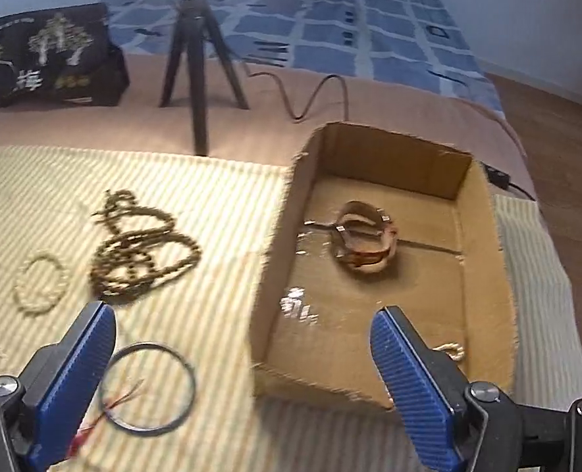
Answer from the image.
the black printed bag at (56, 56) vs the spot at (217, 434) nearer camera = The spot at (217, 434).
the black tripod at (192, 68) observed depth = 402 millimetres.
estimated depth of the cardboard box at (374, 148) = 394 millimetres.
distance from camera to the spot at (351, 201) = 360 millimetres.
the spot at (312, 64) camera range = 649 millimetres.
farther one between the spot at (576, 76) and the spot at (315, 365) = The spot at (576, 76).
